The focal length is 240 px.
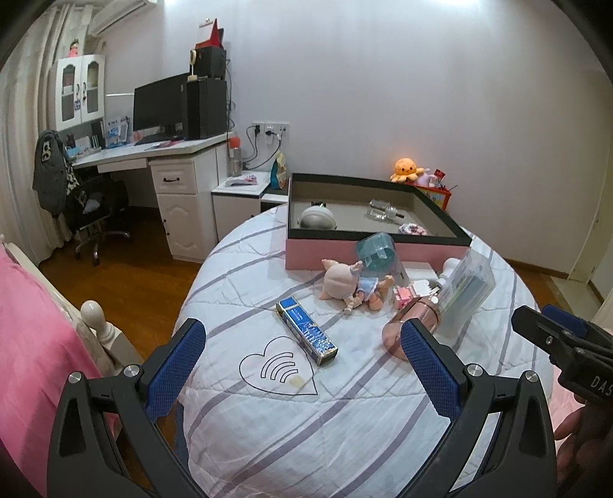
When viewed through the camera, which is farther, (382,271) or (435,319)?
(382,271)

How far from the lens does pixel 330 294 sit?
25.9 centimetres

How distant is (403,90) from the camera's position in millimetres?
1092

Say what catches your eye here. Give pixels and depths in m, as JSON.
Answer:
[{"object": "flat blue carton", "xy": [307, 330], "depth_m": 0.211}]

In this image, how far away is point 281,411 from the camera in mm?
154

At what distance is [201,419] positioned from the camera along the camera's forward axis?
0.467ft

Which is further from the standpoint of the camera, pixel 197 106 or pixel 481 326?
pixel 197 106

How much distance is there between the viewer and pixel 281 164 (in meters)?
1.337

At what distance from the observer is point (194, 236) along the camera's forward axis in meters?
1.276

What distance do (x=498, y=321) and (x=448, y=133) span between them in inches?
57.24

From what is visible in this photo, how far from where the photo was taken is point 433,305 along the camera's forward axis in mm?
206

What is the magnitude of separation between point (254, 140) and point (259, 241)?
4.287 ft

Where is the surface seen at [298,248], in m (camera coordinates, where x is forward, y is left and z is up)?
(0.289, 0.002, 0.005)

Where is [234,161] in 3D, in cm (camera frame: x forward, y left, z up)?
(139.5, 42.5, 58.1)

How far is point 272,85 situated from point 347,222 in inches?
50.84

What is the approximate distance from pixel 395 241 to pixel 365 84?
1.324 m

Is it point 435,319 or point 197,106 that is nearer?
point 435,319

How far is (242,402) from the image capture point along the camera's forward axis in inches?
6.22
